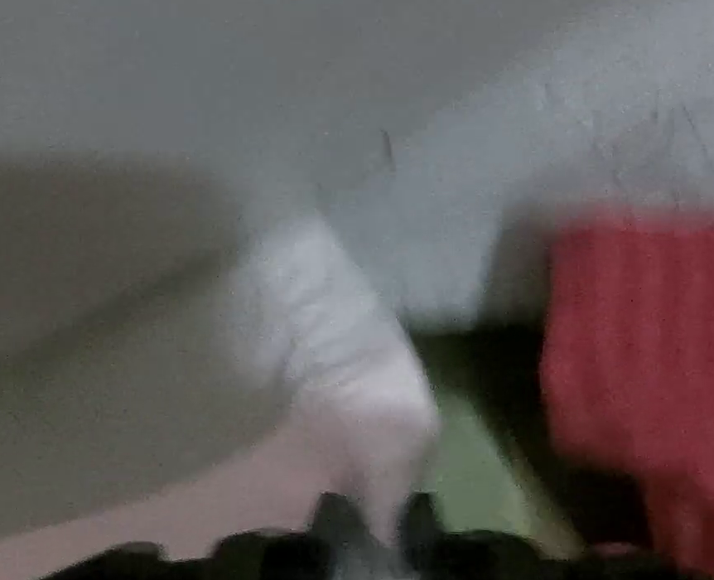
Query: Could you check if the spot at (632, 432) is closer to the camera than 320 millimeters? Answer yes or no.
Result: yes
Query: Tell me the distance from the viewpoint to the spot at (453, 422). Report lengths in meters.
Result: 0.22 meters
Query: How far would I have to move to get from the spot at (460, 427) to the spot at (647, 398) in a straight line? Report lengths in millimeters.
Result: 78 millimeters
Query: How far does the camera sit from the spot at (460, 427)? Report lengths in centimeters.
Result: 22 centimeters
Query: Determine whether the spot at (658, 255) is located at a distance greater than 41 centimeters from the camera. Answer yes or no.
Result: no
